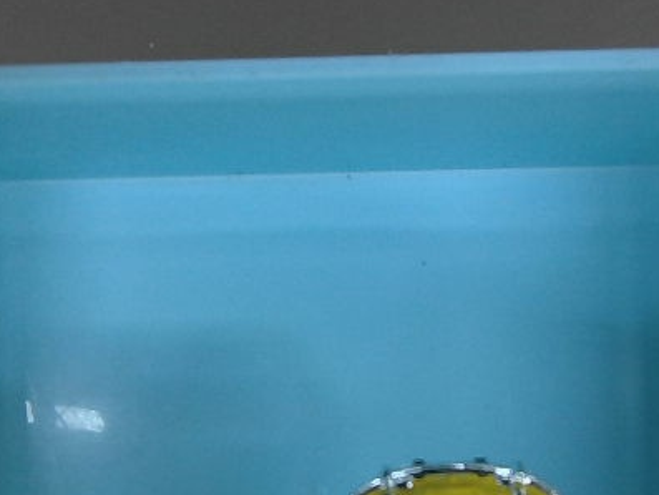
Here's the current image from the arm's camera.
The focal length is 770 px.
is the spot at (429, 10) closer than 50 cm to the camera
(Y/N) Y
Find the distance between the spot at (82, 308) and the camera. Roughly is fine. 28 cm
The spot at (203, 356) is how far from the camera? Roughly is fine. 28 cm
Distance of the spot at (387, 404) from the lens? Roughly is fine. 27 cm
